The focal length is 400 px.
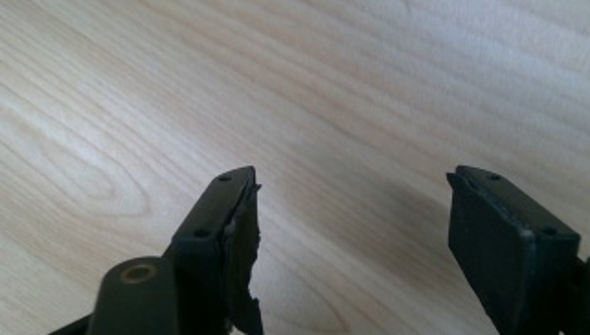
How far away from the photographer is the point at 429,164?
12.3cm

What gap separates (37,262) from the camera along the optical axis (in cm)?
14.7

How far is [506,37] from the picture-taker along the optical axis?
0.383 ft

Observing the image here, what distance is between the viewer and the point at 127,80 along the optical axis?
138 mm

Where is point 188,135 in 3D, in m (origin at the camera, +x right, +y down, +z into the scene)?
(-0.035, -0.011, 0.136)

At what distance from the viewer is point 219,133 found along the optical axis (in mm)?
134

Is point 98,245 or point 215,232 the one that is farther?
point 98,245

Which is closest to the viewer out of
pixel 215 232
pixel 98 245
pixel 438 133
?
pixel 215 232

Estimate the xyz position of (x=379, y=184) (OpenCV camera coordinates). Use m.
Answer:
(0.027, 0.006, 0.126)

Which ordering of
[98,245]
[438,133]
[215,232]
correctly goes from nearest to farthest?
1. [215,232]
2. [438,133]
3. [98,245]

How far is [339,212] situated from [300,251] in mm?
18

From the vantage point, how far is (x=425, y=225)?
0.124 meters

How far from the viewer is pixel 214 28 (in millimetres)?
133

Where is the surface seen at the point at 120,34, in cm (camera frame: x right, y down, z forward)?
(-5.9, -4.5, 13.8)

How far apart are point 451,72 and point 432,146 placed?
2.3 centimetres

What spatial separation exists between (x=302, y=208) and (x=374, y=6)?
68 mm

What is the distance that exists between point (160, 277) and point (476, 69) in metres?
0.105

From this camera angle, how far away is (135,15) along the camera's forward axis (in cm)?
13.7

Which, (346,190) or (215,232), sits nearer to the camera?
(215,232)

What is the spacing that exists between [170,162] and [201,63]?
35 mm

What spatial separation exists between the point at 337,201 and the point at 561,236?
0.071 meters

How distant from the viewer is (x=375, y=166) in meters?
0.126

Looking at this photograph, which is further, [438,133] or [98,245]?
[98,245]
